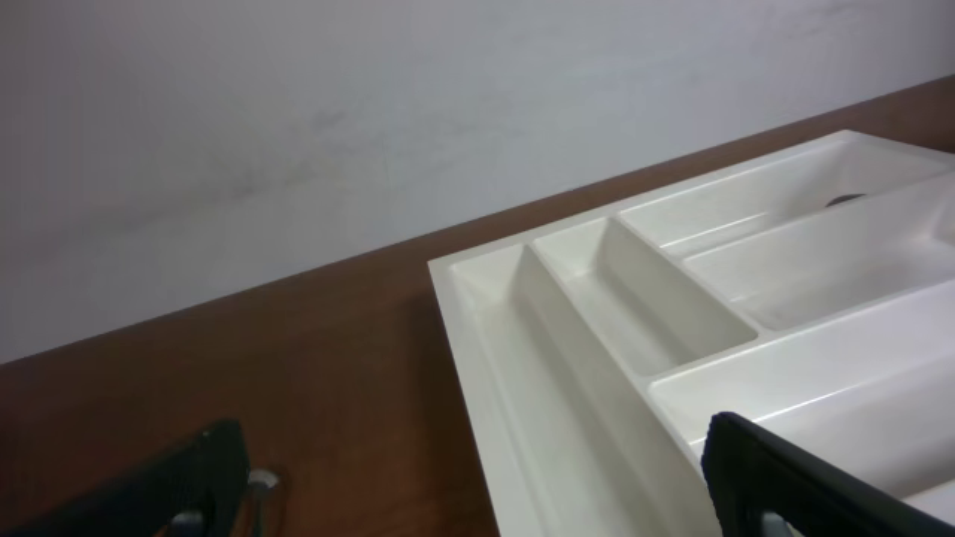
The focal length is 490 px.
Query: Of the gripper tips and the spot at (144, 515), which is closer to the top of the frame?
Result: the gripper tips
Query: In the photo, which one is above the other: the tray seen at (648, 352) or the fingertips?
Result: the tray seen at (648, 352)
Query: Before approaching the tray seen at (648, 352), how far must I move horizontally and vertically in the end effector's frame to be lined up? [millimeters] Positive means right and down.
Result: +122, +136
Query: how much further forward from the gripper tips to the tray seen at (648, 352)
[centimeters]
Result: 21.8
